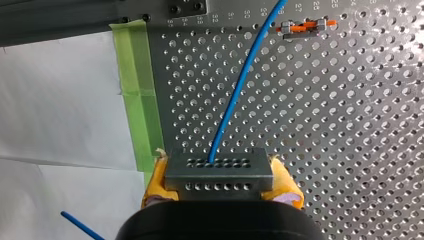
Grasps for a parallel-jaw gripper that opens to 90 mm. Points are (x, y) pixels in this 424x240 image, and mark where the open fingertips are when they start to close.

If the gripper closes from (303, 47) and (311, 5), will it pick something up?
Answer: Yes

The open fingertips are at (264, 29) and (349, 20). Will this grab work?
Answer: Yes

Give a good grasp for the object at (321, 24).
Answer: [[303, 48], [307, 6]]

